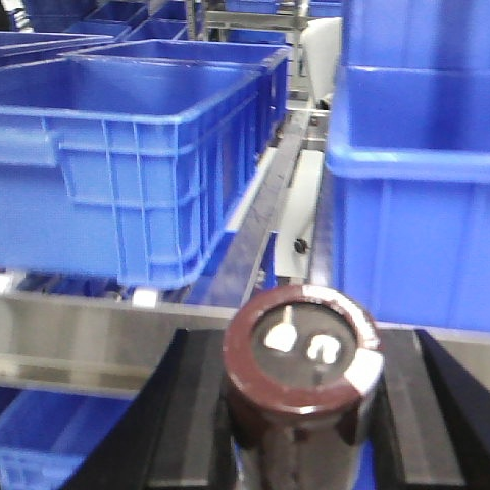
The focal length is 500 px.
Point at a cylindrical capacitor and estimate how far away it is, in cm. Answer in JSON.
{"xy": [303, 359], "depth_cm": 8.8}
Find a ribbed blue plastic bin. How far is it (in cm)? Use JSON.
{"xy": [124, 163], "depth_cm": 42.0}
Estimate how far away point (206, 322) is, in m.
0.448
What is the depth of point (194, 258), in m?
0.490
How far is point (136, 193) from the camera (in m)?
0.433
